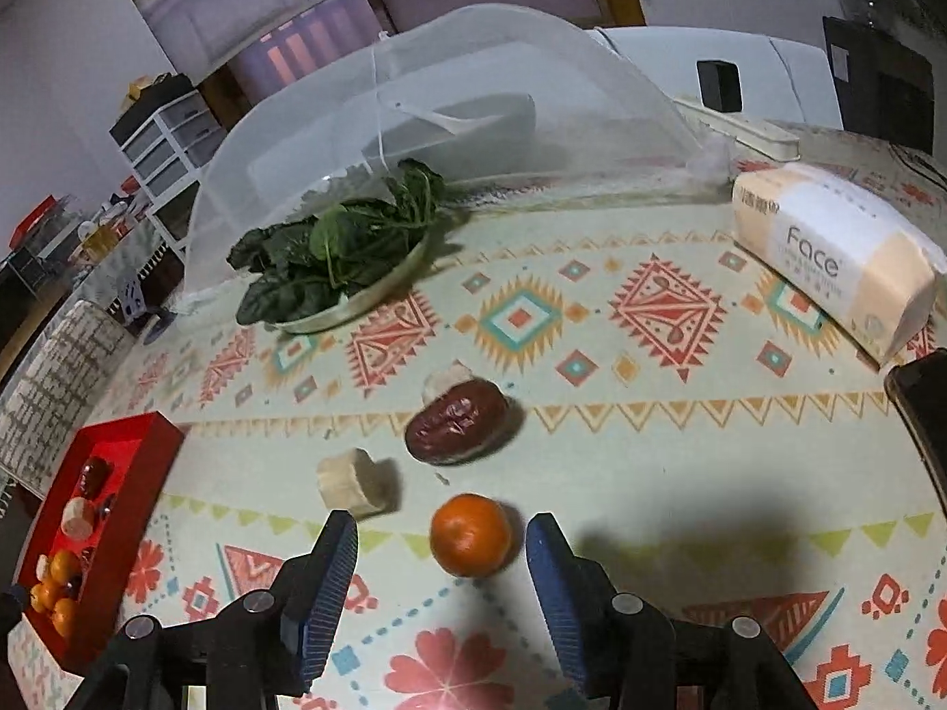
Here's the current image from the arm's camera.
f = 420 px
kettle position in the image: Kettle not visible.
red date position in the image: (456,421)
